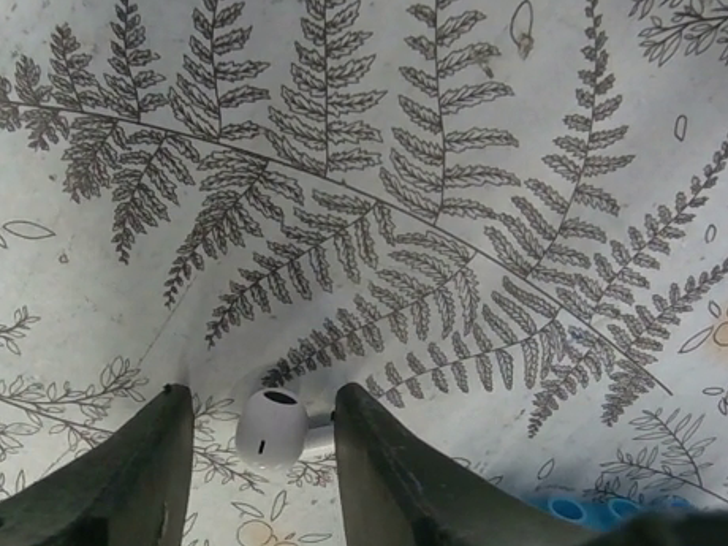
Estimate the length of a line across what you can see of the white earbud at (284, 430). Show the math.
Actual size ≈ 1.8 cm
Opposite edges: (284, 390), (284, 469)
Size in pixels = 469 - 390 = 79 px
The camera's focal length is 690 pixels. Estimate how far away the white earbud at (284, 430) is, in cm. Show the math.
Distance from the camera = focal length * actual size / size in pixels = 690 * 1.8 / 79 = 15.7 cm
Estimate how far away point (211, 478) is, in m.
0.16
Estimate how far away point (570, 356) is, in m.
0.15
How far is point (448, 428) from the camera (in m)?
0.16
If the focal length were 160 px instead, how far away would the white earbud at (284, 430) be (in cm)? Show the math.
Distance from the camera = focal length * actual size / size in pixels = 160 * 1.8 / 79 = 3.6 cm
